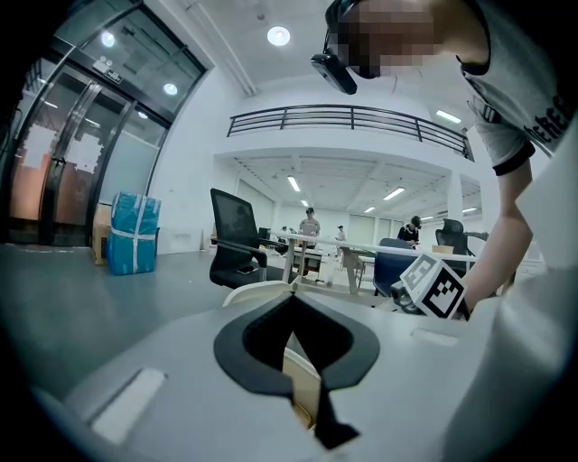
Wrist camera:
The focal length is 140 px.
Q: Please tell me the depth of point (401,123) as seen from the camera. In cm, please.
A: approx. 204.7 cm
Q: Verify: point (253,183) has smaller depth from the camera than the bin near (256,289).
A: no
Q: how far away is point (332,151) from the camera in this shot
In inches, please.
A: approx. 91.1 in
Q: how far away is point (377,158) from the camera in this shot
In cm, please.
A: approx. 220.8 cm
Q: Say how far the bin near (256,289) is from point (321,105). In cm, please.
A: approx. 362.1 cm
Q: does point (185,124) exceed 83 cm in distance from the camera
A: yes
